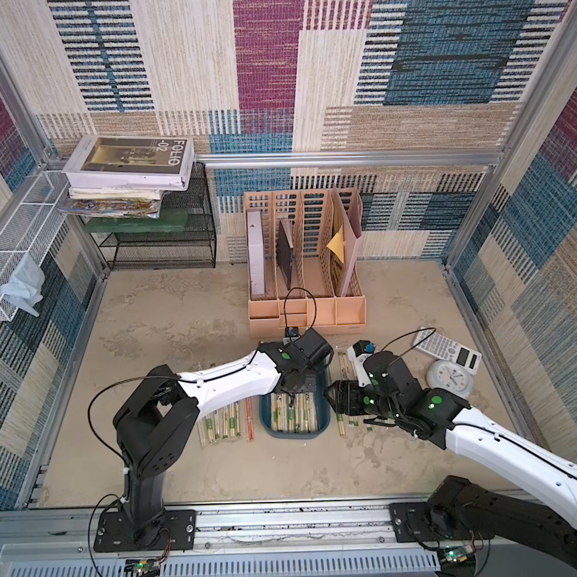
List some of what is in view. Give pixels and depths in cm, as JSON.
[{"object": "black notebook in organizer", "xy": [285, 259], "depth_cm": 108.5}, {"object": "black wire mesh shelf", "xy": [195, 248], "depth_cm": 122.1}, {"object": "green folder on shelf", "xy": [164, 223], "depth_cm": 96.4}, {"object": "large white book", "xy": [138, 162], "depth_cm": 85.0}, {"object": "stack of colourful magazines", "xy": [110, 203], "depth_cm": 83.9}, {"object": "yellow paper in organizer", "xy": [336, 244], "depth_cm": 91.3}]
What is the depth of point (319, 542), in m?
0.745
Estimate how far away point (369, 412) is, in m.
0.700
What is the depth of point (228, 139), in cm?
93.6
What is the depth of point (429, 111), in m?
0.891
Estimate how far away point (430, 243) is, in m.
1.226
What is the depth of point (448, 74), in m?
0.822
